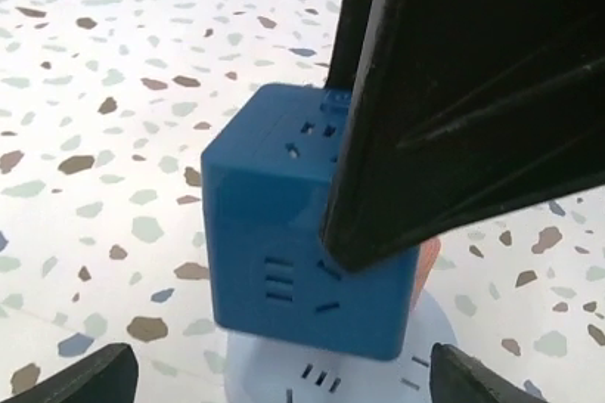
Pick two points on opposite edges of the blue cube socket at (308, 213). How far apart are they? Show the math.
Physical size ≈ 7.6 cm
Opposite edges: (287, 340), (329, 92)
Size in pixels = √((329 − 287)² + (340 − 92)²) = 252 px
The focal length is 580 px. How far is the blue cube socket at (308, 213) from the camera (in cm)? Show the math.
Depth = focal length × physical size / size in pixels = 580 × 7.6 / 252 = 17.5 cm
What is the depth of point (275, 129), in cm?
16.1
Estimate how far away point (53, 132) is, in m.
0.359
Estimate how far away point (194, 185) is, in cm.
34.2
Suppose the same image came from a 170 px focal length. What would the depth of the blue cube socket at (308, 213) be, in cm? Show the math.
Depth = focal length × physical size / size in pixels = 170 × 7.6 / 252 = 5.1 cm
